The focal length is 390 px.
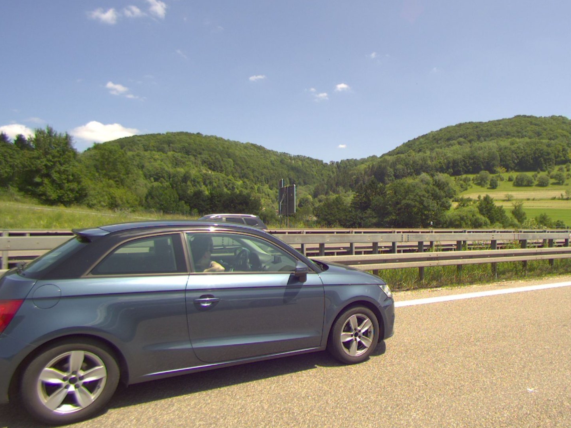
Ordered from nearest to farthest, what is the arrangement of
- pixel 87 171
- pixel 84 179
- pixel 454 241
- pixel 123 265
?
pixel 123 265 < pixel 454 241 < pixel 84 179 < pixel 87 171

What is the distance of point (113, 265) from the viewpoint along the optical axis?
3.18 m

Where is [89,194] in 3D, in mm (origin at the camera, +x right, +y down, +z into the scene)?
(-27607, -2684, 58690)

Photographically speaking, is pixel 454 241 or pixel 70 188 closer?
pixel 454 241

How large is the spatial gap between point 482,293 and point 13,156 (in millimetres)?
58570

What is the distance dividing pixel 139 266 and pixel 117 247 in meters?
0.31

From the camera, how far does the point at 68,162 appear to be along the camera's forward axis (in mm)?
56363

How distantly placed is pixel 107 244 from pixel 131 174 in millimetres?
68546

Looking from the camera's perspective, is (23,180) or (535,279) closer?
(535,279)

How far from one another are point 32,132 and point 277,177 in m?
41.8

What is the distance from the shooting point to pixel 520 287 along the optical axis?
7.76 metres

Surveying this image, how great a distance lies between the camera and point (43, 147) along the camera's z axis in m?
55.2

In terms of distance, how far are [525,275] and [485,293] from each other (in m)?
3.83

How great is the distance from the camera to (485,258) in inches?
367

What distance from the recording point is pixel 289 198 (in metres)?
28.9

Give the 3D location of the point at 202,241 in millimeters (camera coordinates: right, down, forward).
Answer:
(-709, 226, 3458)

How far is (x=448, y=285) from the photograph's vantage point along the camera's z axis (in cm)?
831

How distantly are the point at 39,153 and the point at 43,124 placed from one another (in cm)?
495

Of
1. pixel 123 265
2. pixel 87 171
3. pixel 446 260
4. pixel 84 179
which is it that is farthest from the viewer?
pixel 87 171

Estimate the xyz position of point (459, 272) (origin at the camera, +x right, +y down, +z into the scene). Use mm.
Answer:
(4338, 1406, 9346)

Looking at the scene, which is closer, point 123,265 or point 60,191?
point 123,265

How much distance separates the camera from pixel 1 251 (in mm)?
2855

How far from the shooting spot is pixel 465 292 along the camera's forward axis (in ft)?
24.1
